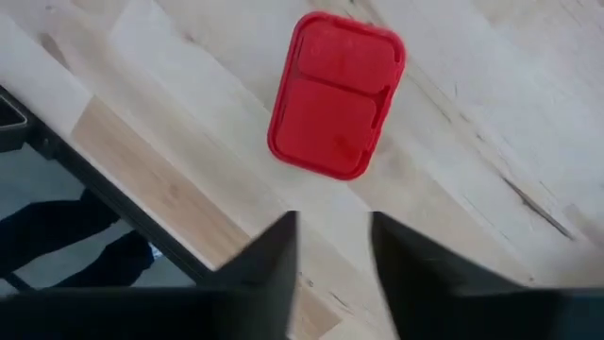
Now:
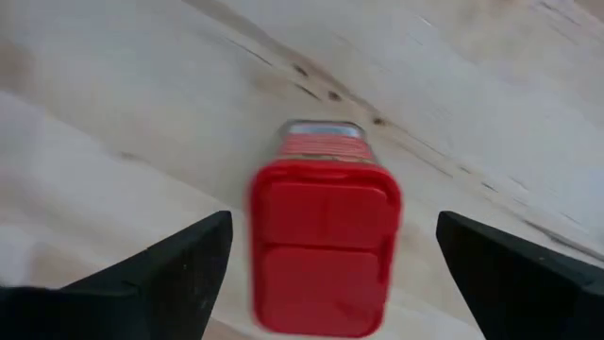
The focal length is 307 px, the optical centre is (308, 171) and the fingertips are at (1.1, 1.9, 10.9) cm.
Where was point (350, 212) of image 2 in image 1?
[365, 58]
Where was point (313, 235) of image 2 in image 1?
[333, 72]
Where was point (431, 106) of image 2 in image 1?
[448, 52]
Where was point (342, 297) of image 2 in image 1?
[340, 133]
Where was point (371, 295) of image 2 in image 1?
[363, 136]
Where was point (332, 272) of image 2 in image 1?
[339, 109]
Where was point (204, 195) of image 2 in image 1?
[242, 87]
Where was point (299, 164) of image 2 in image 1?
[337, 16]
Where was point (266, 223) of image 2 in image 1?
[300, 54]
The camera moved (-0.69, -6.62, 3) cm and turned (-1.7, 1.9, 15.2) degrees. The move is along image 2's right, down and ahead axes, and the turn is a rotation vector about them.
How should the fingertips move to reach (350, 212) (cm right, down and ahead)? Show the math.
Same point in image 1: (365, 58)
Lens distortion: small
Corrected for the turn = (365, 58) rotated by (1.7, -1.9, -15.2) degrees = (322, 38)
Shift in y = 38 - 212 = -174 px
Pixels from centre = 38 - 171 = -133 px
Depth = (focal length * move down - pixels from centre * move ahead) / shift = (307 * (-6.62) - (-133) * 3) / (-174) = (-2032.34 - (-399)) / (-174) = -1633.34 / (-174) = 9.4 cm
Right of the camera = (x - centre x) * depth / focal length = (350 - 308) * 9.4 / 307 = 1.3 cm
Down from the camera = (y - centre y) * depth / focal length = (212 - 171) * 9.4 / 307 = 1.3 cm
Offset = (right, down, depth) - fingertips = (1.3, 1.3, 9.4) - (1.1, 1.9, 10.9) = (0.2, -0.6, -1.5) cm
If I closed now, would that point be between the fingertips? maybe
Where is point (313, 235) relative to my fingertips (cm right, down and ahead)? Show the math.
Same point in image 1: (333, 72)
Lens distortion: small
Corrected for the turn = (333, 72) rotated by (1.7, -1.9, -15.2) degrees = (295, 60)
Shift in y = 60 - 235 = -175 px
Pixels from centre = 60 - 171 = -111 px
Depth = (focal length * move down - pixels from centre * move ahead) / shift = (307 * (-6.62) - (-111) * 3) / (-175) = (-2032.34 - (-333)) / (-175) = -1699.34 / (-175) = 9.7 cm
Right of the camera = (x - centre x) * depth / focal length = (313 - 308) * 9.7 / 307 = 0.2 cm
Down from the camera = (y - centre y) * depth / focal length = (235 - 171) * 9.7 / 307 = 2.0 cm
Offset = (right, down, depth) - fingertips = (0.2, 2.0, 9.7) - (1.1, 1.9, 10.9) = (-0.9, 0.1, -1.2) cm
If I closed now, would that point be between the fingertips? yes
